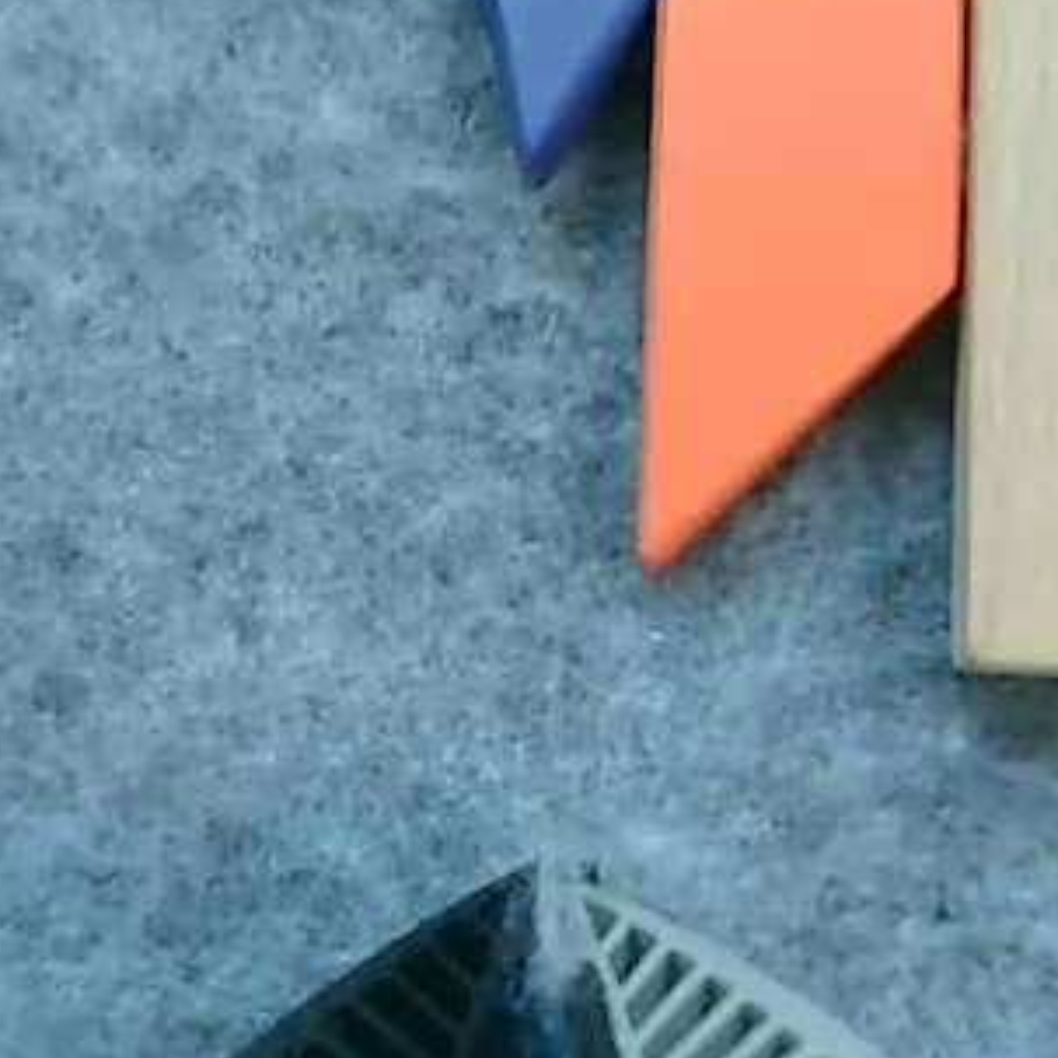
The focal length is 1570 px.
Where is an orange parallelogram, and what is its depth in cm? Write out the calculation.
Location: (818, 15)
Endpoints: (654, 196), (957, 208)
Apparent size = √((957 - 654)² + (208 - 196)²) = 303 px
Physical size ≈ 2.4 cm
Distance = focal length × physical size / apparent size = 1570 × 2.4 / 303 = 12.4 cm
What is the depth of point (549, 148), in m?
0.12
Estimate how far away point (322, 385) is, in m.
0.13
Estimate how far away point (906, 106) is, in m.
0.12
